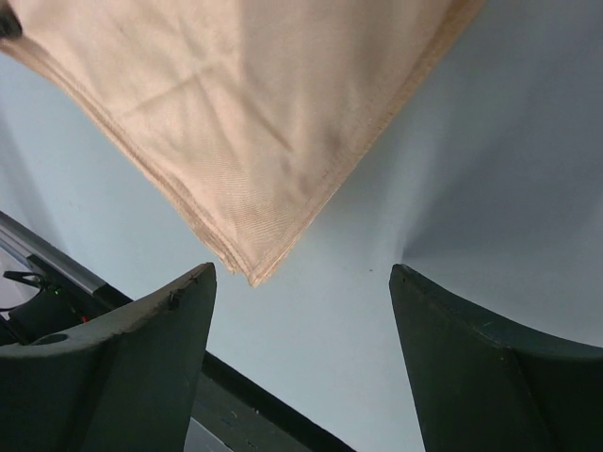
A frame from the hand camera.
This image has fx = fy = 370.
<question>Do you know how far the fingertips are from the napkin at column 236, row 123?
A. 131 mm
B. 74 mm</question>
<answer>B. 74 mm</answer>
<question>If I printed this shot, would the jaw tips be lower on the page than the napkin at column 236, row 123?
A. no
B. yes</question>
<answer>B. yes</answer>
